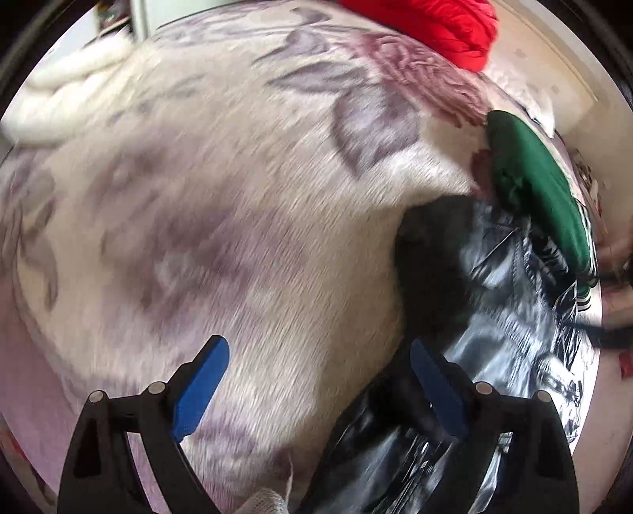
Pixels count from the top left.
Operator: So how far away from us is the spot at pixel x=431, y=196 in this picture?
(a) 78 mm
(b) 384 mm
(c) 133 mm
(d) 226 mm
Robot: (d) 226 mm
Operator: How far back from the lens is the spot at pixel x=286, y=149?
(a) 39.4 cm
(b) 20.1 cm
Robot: (b) 20.1 cm
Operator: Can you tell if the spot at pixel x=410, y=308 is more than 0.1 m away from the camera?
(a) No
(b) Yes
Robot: (b) Yes
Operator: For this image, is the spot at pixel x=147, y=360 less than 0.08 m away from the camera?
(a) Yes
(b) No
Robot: (b) No
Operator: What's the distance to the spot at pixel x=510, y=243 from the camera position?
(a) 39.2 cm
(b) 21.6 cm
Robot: (b) 21.6 cm
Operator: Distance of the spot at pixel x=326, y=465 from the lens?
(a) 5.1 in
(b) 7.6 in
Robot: (a) 5.1 in
